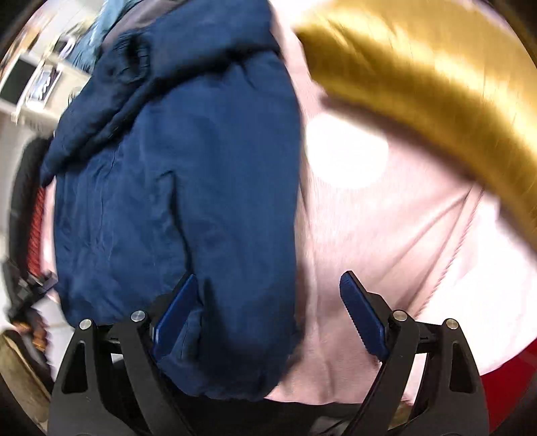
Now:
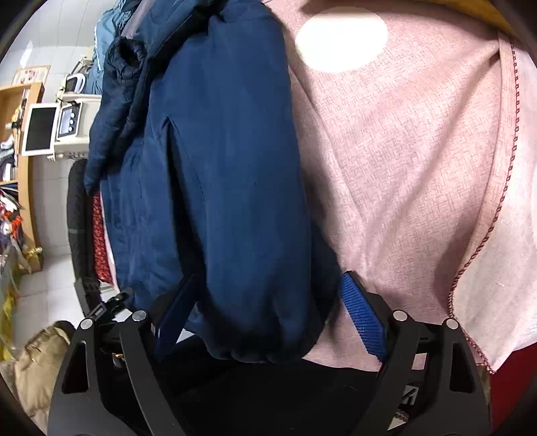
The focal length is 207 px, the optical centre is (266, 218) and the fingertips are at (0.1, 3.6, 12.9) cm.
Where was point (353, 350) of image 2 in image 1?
[301, 389]
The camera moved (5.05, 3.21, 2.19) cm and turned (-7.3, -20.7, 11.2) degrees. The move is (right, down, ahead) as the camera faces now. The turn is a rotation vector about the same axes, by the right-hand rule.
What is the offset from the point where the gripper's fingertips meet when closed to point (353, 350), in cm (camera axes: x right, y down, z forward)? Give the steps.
Same point in image 1: (301, 389)
Lens distortion: too large to triangulate
Depth ≈ 11.6 cm
Right of the camera ≈ 6.2 cm
Down from the camera ≈ 9.5 cm
From the fingertips = (right, down, depth) − fingertips = (6.2, 9.5, 11.6) − (0.1, 3.6, 12.9) = (6.1, 5.9, -1.3) cm
Between the fingers? no
